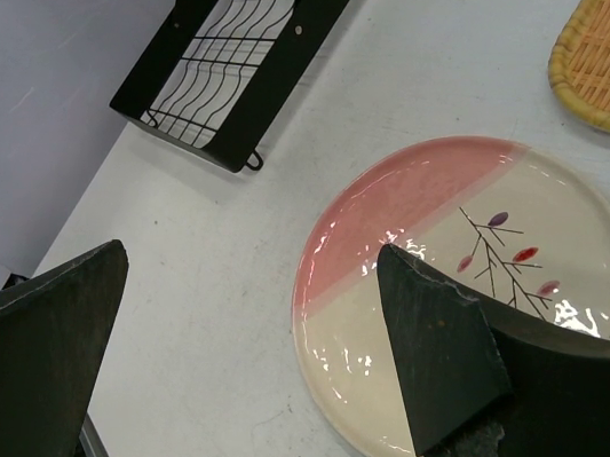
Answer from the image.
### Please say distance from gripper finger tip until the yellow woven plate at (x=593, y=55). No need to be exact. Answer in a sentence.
The yellow woven plate at (x=593, y=55) lies roughly 11 inches from the fingertips.

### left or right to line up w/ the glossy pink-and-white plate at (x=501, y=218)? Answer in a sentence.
In the photo, the glossy pink-and-white plate at (x=501, y=218) is found to the right of the gripper.

